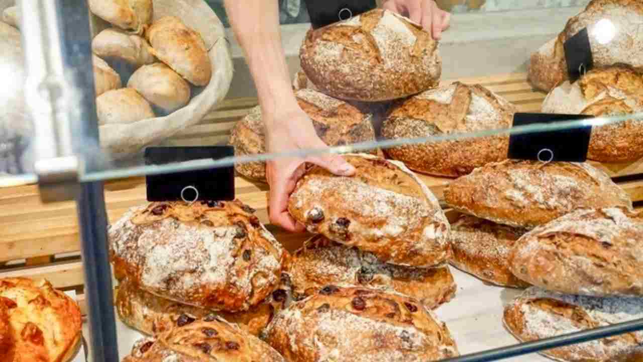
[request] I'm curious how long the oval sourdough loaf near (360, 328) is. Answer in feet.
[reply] 0.7
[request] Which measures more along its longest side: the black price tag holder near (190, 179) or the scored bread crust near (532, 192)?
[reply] scored bread crust
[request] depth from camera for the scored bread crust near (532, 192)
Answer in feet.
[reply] 5.4
